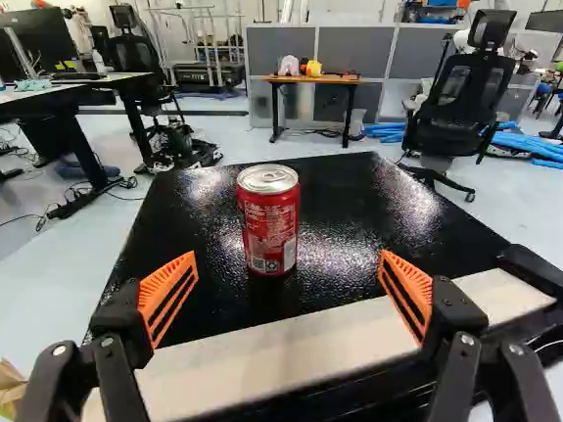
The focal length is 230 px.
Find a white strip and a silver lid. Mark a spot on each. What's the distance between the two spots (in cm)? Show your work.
White strip: pixel (194, 378), depth ≈ 16.9 cm
Silver lid: pixel (266, 179), depth ≈ 21.5 cm
Gap in the image plane ≈ 15.8 cm
Depth gap = 21.5 − 16.9 = 4.6 cm
Straight-line distance = √(gap in the image plane² + depth gap²) = √(15.8² + 4.6²) = 16.5 cm
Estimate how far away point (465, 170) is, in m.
2.290
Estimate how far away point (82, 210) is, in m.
1.688
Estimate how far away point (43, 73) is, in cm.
160.1
